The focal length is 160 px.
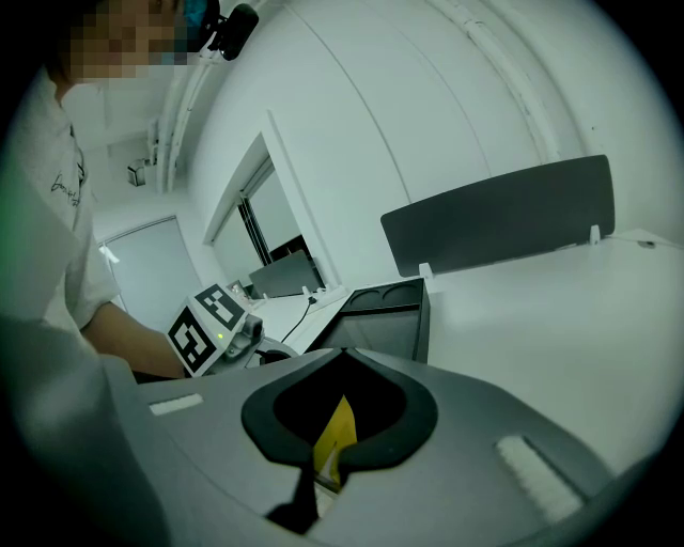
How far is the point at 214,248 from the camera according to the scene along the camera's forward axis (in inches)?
81.67

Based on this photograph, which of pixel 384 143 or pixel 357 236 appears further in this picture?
pixel 357 236

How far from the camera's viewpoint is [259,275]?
115.6 centimetres

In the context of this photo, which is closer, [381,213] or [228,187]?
[381,213]

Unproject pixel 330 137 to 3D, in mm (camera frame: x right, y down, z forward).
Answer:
(-55, -579, 592)

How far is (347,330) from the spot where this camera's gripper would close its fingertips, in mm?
237

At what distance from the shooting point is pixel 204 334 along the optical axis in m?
0.113

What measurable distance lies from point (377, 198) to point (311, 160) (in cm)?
38.1

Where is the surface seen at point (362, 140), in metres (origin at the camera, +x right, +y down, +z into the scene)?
(0.077, -0.512, 0.540)

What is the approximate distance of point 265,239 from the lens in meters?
1.375

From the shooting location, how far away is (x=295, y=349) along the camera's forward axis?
0.433 meters

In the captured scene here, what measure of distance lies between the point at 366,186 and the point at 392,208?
0.471ft

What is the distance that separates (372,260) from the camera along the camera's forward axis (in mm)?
726

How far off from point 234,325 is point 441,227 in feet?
1.761

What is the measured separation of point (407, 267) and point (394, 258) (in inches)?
2.23

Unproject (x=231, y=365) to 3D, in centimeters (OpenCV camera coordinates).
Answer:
(-11.5, 9.9, 13.2)

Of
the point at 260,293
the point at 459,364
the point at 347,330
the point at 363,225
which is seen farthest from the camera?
the point at 260,293

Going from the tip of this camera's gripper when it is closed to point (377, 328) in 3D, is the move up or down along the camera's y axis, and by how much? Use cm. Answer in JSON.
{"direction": "down", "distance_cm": 6.1}

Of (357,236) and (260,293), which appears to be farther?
(260,293)

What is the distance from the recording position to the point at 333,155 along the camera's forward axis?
622mm

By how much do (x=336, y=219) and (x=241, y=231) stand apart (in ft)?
4.138

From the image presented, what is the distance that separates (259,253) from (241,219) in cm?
39.9

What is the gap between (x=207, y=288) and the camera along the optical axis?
15.0 centimetres

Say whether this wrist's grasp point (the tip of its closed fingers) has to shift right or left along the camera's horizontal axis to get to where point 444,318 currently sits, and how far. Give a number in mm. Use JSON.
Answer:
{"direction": "right", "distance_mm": 232}

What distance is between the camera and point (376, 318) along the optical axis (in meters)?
0.328

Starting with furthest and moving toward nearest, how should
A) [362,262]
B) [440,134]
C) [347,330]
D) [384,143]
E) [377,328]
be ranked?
[362,262] > [384,143] > [440,134] > [347,330] > [377,328]

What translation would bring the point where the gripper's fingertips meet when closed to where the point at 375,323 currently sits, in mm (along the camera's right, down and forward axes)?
(73, 57, 209)
